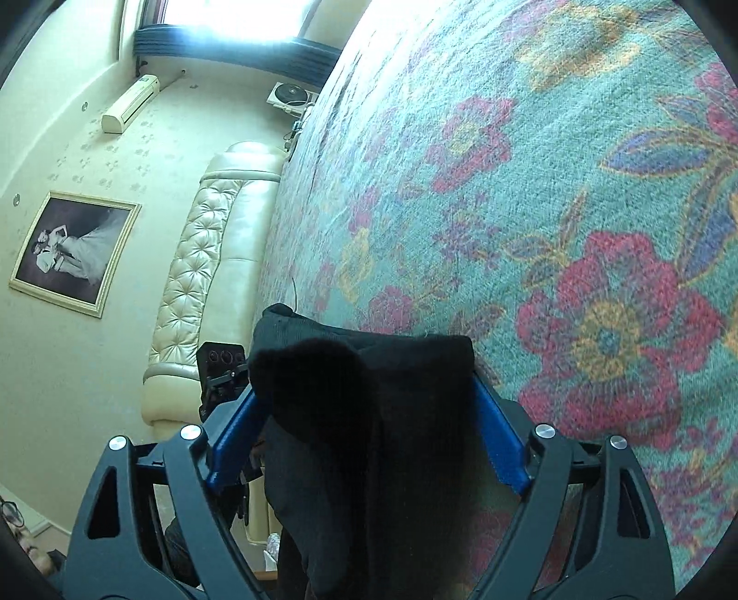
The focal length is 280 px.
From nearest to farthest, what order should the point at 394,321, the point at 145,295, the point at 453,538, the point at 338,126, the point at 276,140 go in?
1. the point at 453,538
2. the point at 394,321
3. the point at 338,126
4. the point at 145,295
5. the point at 276,140

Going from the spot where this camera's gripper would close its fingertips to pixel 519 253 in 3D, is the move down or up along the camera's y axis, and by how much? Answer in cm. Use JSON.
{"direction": "up", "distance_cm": 5.7}

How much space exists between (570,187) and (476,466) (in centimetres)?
12.5

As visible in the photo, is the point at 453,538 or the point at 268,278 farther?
the point at 268,278

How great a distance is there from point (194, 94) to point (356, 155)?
3401 millimetres

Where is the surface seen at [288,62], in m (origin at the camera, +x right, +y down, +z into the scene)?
(-0.860, -2.562, 2.154)

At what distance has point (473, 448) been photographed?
0.111m

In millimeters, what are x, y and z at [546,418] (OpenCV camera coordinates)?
(65, 43, 83)

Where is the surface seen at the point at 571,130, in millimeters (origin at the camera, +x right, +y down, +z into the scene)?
(86, -72, 81)

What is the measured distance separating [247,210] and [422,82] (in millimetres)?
1651

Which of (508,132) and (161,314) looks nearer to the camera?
(508,132)

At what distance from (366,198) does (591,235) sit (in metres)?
0.245

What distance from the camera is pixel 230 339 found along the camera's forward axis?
52.07 inches

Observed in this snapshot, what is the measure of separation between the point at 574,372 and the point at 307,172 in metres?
0.821

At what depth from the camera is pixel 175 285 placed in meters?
1.385

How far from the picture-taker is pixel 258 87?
2467 mm

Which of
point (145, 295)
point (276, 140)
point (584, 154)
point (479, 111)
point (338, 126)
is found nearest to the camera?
point (584, 154)

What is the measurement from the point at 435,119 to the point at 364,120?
23.0 centimetres

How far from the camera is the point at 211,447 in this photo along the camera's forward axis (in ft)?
0.224

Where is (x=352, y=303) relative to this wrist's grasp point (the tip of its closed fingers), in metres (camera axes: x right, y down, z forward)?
(-0.017, -0.035, 0.144)

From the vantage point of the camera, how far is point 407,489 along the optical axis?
110 millimetres

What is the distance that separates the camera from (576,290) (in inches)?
3.20

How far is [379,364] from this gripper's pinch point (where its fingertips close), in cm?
1.9

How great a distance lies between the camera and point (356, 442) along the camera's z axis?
0.384ft

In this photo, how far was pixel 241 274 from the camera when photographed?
57.39 inches

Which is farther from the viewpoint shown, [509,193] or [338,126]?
[338,126]

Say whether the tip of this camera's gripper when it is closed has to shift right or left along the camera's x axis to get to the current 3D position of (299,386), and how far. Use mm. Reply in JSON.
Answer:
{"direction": "left", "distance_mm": 29}
